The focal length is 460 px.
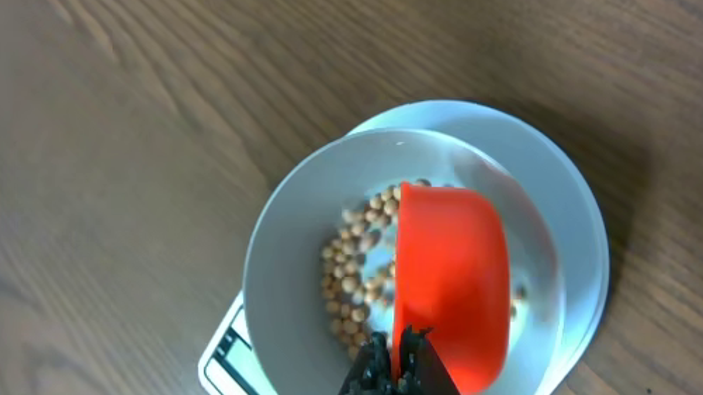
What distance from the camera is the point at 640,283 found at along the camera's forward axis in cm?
20.1

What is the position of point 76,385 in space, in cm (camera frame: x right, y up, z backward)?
(-19.3, -13.3, -32.8)

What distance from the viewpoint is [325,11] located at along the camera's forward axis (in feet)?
0.923

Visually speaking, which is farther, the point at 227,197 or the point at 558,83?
the point at 227,197

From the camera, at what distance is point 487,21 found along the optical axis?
0.794 feet

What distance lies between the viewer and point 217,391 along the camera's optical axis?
26.5cm

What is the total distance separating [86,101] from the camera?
353 millimetres

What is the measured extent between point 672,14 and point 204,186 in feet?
0.906

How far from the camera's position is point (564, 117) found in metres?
0.221

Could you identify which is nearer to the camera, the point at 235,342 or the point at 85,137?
the point at 235,342

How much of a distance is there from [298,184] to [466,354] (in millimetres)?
101

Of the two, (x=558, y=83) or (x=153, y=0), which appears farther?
(x=153, y=0)

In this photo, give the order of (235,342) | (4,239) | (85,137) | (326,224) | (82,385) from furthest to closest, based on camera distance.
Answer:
(4,239) > (85,137) > (82,385) > (235,342) > (326,224)

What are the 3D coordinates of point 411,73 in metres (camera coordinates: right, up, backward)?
(0.034, 0.069, -0.256)

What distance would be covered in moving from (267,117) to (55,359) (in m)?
0.238

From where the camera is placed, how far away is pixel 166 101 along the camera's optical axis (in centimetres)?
32.2

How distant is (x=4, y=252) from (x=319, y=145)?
28.1cm

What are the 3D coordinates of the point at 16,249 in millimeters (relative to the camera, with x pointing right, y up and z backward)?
(-259, -41, -367)

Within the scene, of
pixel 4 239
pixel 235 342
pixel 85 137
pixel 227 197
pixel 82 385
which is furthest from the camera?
pixel 4 239

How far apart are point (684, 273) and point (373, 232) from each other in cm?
14.2

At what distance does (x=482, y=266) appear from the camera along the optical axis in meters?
0.111

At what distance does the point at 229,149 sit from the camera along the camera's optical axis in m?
0.298

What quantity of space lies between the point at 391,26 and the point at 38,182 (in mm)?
294
